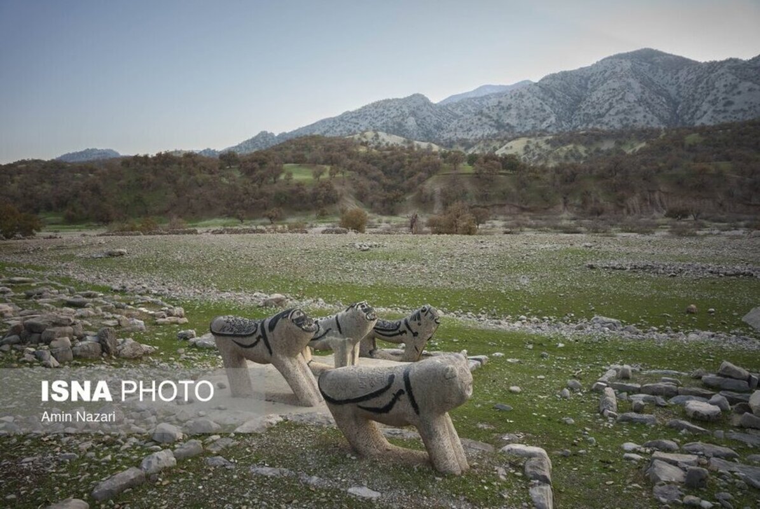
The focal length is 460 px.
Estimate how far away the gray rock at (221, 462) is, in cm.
627.7
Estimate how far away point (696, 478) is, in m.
6.06
